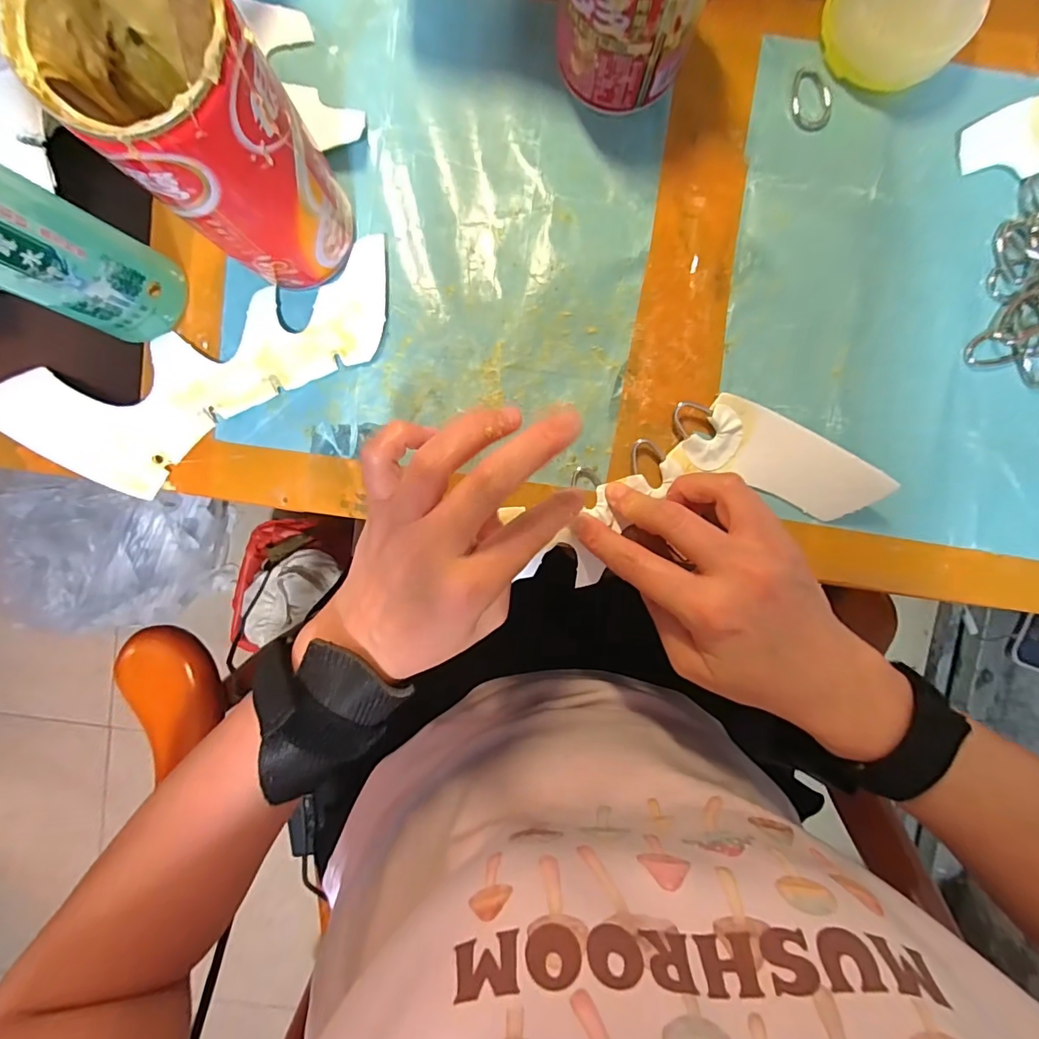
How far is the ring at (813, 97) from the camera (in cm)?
25.3
